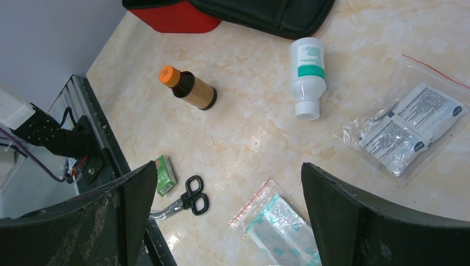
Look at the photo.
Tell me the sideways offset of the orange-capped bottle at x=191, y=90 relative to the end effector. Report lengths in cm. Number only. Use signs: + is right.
-6.2
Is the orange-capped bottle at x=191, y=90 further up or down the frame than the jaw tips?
Up
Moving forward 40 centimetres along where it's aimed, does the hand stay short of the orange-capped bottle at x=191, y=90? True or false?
False
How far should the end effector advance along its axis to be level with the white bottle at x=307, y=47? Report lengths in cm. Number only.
19.4
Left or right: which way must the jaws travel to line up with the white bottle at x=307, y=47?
right
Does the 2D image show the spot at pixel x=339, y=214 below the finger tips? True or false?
True
